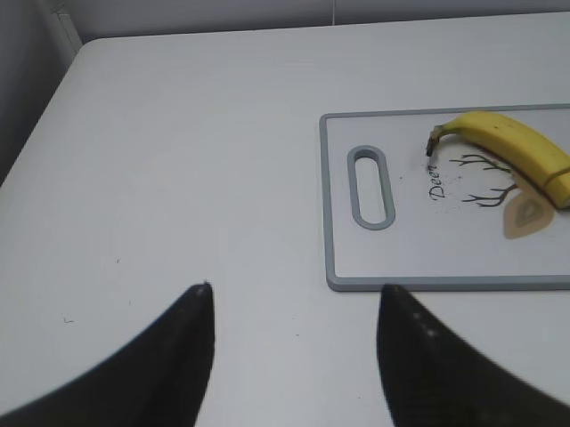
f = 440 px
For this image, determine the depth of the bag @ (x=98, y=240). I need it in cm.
The camera can't see the bag from here.
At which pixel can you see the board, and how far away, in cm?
(x=427, y=258), 38.1 centimeters
